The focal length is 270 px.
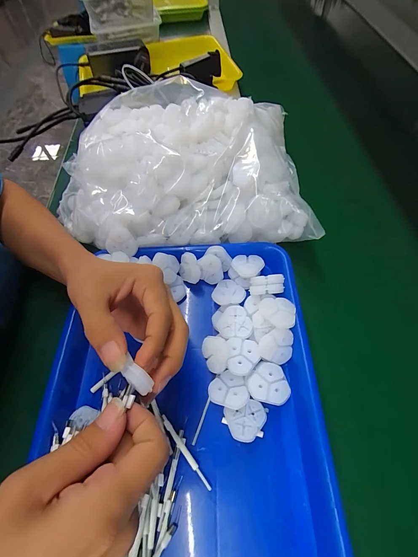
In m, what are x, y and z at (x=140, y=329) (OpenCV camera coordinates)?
(-0.061, 0.045, 0.238)

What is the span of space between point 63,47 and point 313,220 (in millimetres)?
1776

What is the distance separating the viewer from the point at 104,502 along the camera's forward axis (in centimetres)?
12.9

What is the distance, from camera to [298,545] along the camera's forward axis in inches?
8.10

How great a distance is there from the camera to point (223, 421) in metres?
0.25

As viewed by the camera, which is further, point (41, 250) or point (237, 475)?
point (41, 250)

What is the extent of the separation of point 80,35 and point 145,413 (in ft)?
6.10

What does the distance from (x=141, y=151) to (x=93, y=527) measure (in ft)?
1.07

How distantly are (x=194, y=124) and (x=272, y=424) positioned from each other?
0.36 metres

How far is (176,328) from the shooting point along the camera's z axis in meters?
0.22

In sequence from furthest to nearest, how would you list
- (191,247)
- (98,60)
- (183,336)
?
(98,60), (191,247), (183,336)

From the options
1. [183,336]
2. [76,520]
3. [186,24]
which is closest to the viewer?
[76,520]

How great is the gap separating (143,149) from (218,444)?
1.059 feet

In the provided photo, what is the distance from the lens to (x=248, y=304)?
0.29 meters

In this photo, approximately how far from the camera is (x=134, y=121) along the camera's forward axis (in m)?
0.40

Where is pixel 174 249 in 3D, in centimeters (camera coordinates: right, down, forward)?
(-4.2, -3.5, 32.9)

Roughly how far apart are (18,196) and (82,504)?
0.34 meters

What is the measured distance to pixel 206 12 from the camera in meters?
0.80

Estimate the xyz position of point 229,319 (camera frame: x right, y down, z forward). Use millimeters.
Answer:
(22, 44, 289)

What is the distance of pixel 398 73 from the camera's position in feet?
2.53

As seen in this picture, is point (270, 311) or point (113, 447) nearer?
point (113, 447)

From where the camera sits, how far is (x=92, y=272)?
233 mm

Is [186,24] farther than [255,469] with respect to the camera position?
Yes
